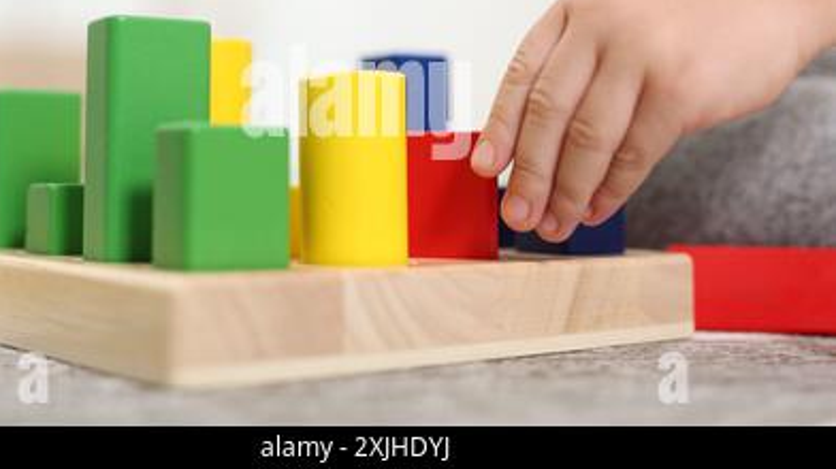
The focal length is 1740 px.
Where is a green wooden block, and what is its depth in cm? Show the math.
Location: (131, 120)
Opposite edges: (105, 259), (158, 20)
Apparent size = sqrt((158 - 105)^2 + (259 - 20)^2) = 245 px
Real size: about 7.9 cm
Distance from the camera = focal length * real size / apparent size = 1740 * 7.9 / 245 = 56.1 cm
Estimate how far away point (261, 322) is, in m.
0.507
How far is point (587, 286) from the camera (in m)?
0.590
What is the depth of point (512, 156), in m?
0.586
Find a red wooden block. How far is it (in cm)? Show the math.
Location: (448, 199)
Opposite edges: (429, 133), (463, 256)
Apparent size = sqrt((463 - 429)^2 + (256 - 133)^2) = 128 px
Real size: about 4.4 cm
Distance from the camera = focal length * real size / apparent size = 1740 * 4.4 / 128 = 59.8 cm
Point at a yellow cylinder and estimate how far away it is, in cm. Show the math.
Location: (355, 169)
Opposite edges: (352, 71), (355, 265)
Apparent size = sqrt((355 - 352)^2 + (265 - 71)^2) = 194 px
Real size: about 6.3 cm
Distance from the camera = focal length * real size / apparent size = 1740 * 6.3 / 194 = 56.5 cm
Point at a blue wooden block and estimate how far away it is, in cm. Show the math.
Location: (581, 239)
Opposite edges: (517, 248), (625, 235)
Apparent size = sqrt((625 - 517)^2 + (248 - 235)^2) = 109 px
Real size: about 4.0 cm
Distance from the camera = focal length * real size / apparent size = 1740 * 4.0 / 109 = 63.9 cm
